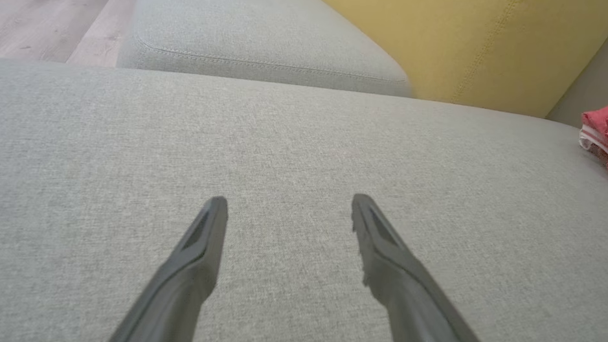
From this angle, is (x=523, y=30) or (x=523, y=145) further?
(x=523, y=30)

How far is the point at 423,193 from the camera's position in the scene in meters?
0.25

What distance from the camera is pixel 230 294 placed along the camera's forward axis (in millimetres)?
149

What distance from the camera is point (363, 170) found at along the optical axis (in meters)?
0.25

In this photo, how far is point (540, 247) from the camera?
23.5 cm

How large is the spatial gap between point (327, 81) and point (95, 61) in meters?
0.94

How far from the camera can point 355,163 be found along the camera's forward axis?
10.15 inches

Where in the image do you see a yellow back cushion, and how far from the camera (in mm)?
(456, 14), 629 mm

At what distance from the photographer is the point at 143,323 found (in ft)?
0.20

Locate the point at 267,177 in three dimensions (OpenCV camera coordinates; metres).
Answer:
(-0.025, 0.004, 0.219)

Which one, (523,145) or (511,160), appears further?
(523,145)

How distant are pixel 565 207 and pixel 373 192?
7.65 inches

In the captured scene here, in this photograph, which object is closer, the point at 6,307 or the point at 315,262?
the point at 6,307

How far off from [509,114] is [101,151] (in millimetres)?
567

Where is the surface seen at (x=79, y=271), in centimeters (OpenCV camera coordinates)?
(-10.4, 4.6, 13.8)

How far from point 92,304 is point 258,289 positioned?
0.07 metres

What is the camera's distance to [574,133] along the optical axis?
0.52 meters

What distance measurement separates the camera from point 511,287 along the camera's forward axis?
0.20 metres
